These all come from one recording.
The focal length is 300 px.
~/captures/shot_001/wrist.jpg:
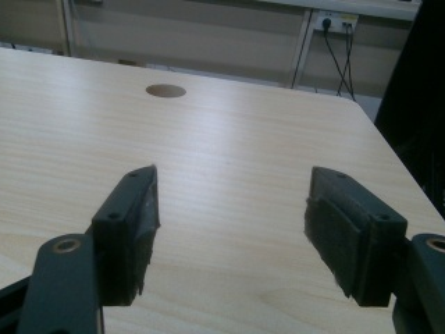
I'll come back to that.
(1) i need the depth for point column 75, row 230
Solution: 167 millimeters.
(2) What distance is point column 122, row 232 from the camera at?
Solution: 62 millimeters.
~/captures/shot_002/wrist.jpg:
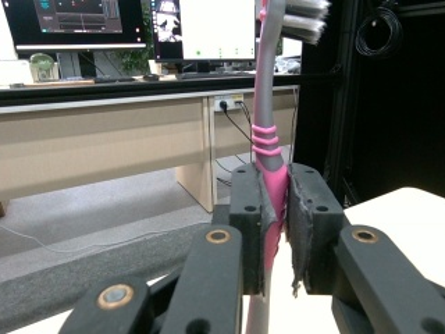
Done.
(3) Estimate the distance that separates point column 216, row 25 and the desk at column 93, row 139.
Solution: 887 millimeters.
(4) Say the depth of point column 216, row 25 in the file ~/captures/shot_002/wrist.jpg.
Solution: 1659 millimeters.
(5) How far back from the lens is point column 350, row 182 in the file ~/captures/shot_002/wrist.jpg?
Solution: 1424 millimeters.
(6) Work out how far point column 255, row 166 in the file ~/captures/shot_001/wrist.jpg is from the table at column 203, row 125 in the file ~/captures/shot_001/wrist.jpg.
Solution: 79 millimeters.
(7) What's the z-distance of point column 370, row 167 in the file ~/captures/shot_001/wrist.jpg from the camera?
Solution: 272 millimeters.
